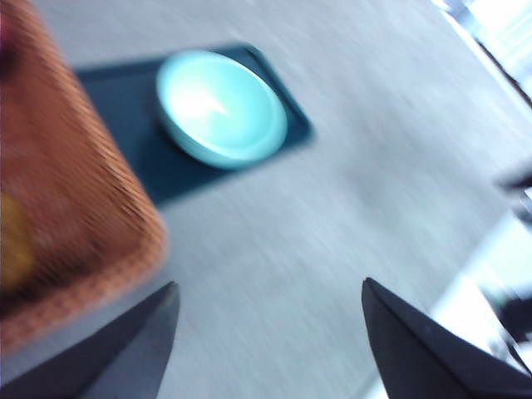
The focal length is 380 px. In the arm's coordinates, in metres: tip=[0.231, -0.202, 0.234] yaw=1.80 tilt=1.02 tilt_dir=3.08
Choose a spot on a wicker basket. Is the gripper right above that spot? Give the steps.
Wicker basket: at (95, 224)
Going straight down, the gripper lands at: (159, 385)
Error right in the image ≈ -0.072 m
Error up in the image ≈ 0.107 m
Image right, in the arm's axes = (cos(yaw), sin(yaw)) = (cos(1.80), sin(1.80)) = (-0.227, 0.974)
Image up, in the arm's axes = (-sin(yaw), cos(yaw)) = (-0.974, -0.227)
Move = error right × image right + error up × image up = -0.072 × (-0.227, 0.974) + 0.107 × (-0.974, -0.227) = (-0.088, -0.094) m
Target = tip + move = (0.231, -0.202) + (-0.088, -0.094) = (0.143, -0.296) m
Distance to move = √((-0.088)² + (-0.094)²) = 0.129 m
Lined up (within 0.02 m)? 0.129 ≥ 0.02, so no
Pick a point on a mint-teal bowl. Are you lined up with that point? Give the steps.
Mint-teal bowl: at (226, 118)
Going straight down, the gripper lands at: (159, 385)
Error right in the image ≈ 0.026 m
Error up in the image ≈ 0.267 m
Image right, in the arm's axes = (cos(yaw), sin(yaw)) = (cos(1.80), sin(1.80)) = (-0.227, 0.974)
Image up, in the arm's axes = (-sin(yaw), cos(yaw)) = (-0.974, -0.227)
Move = error right × image right + error up × image up = 0.026 × (-0.227, 0.974) + 0.267 × (-0.974, -0.227) = (-0.266, -0.035) m
Target = tip + move = (0.231, -0.202) + (-0.266, -0.035) = (-0.035, -0.237) m
Distance to move = √((-0.266)² + (-0.035)²) = 0.268 m
Lined up (within 0.02 m)? 0.268 ≥ 0.02, so no
